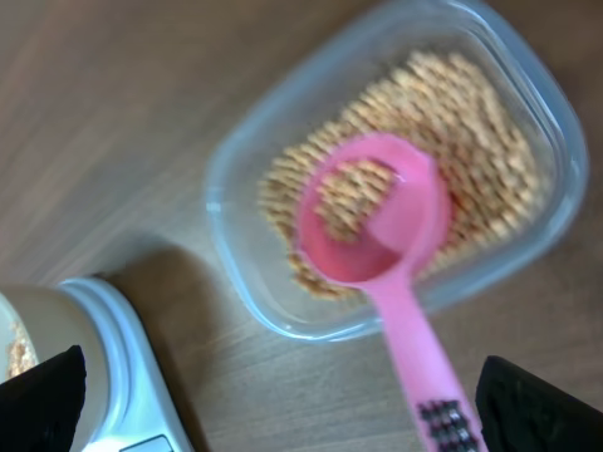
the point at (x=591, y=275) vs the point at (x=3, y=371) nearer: the point at (x=591, y=275)
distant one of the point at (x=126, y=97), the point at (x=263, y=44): the point at (x=126, y=97)
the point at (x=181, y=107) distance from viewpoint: 32 centimetres
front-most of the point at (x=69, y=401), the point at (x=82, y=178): the point at (x=69, y=401)
